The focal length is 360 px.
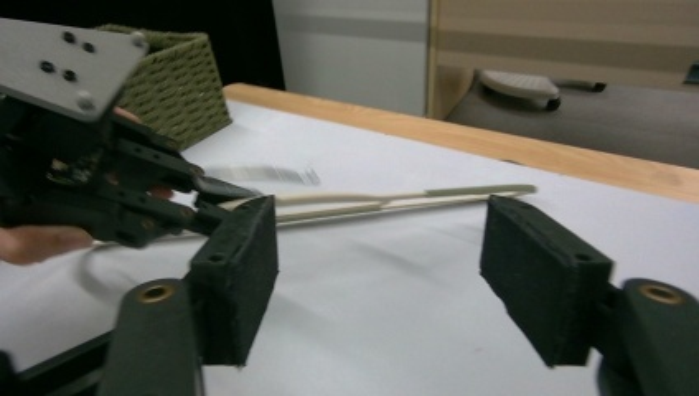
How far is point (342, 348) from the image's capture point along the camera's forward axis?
0.237 m

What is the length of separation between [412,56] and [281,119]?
1084mm

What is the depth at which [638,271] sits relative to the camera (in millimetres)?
260

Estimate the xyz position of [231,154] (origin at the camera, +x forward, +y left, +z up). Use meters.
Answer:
(0.453, 0.148, 0.055)

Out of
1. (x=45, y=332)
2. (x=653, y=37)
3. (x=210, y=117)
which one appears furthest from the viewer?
(x=653, y=37)

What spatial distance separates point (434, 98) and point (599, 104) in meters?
0.829

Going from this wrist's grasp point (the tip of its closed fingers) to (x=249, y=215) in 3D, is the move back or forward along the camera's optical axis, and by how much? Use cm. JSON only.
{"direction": "back", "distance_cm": 2.1}

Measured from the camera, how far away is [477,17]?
4.183ft

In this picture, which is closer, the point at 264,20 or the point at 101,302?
the point at 101,302

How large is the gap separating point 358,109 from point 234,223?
0.497m

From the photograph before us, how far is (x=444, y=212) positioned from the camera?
0.331 metres

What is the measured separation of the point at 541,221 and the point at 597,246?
24.7cm

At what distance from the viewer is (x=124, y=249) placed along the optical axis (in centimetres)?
33.2

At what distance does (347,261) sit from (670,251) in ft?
0.812

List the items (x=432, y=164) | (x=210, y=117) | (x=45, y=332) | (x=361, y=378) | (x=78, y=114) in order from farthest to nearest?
(x=210, y=117), (x=432, y=164), (x=45, y=332), (x=361, y=378), (x=78, y=114)

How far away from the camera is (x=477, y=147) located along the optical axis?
0.445m

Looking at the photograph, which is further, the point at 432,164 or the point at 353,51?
the point at 353,51

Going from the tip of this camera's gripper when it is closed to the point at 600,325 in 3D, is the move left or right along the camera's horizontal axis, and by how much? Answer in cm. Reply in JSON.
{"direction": "right", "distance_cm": 4.2}

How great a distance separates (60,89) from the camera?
14.7 cm

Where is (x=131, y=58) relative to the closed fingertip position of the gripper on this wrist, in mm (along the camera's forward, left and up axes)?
(56, 112, 72)

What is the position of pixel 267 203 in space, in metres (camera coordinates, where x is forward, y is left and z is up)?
(0.102, 0.023, -0.002)

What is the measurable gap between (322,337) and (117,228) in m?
0.142

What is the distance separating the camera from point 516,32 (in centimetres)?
123.4

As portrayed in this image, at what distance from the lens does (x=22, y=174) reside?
0.534 feet

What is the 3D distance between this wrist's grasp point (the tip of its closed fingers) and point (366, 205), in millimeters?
227

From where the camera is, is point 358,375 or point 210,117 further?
point 210,117

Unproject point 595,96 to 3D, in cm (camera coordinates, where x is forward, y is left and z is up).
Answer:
(175.1, -121.6, 49.7)
